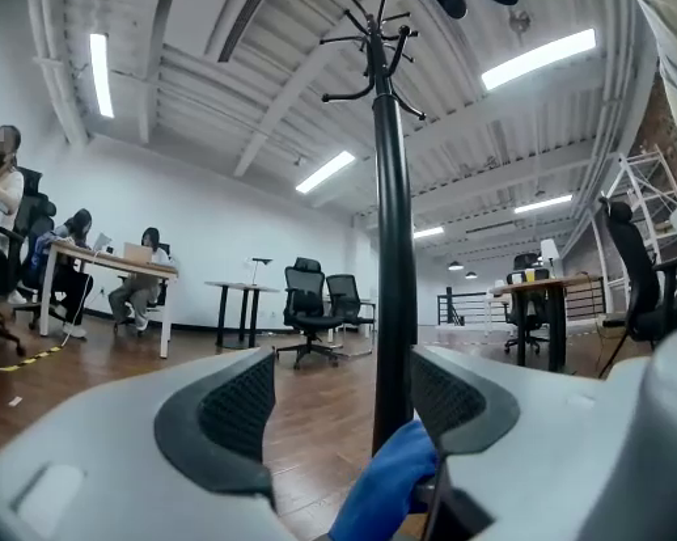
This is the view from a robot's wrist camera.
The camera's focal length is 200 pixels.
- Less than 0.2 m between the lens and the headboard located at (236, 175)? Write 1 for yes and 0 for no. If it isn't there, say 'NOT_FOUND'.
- NOT_FOUND
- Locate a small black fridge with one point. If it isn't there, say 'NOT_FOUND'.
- NOT_FOUND
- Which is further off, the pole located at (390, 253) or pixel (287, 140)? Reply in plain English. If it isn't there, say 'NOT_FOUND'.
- Pixel (287, 140) sits farther back.
